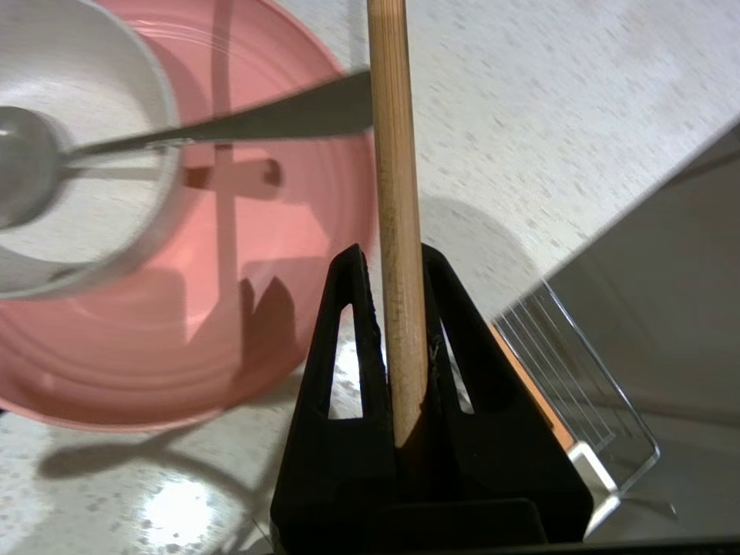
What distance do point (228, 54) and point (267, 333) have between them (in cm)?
11.8

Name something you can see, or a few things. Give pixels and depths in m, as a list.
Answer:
- pink plate (291, 254): 0.213 m
- counter (553, 99): 0.246 m

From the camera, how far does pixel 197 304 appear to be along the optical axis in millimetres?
210

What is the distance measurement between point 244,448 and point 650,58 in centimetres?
27.2

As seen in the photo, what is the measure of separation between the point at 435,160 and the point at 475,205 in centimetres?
2.8

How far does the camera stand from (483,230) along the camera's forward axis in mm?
234

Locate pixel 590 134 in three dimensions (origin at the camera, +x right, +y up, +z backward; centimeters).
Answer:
(10.7, 7.0, -24.7)

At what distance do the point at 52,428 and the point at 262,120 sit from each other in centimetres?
15.7

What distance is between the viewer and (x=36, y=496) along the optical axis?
0.203 meters

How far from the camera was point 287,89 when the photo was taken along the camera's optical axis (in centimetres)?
21.5

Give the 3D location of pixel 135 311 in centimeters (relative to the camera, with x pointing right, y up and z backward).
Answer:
(-9.9, -1.4, -20.5)

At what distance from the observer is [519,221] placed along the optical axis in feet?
0.779

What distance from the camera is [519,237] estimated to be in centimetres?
23.7

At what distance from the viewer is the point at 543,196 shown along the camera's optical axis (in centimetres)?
24.1

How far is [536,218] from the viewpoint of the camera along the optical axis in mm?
239
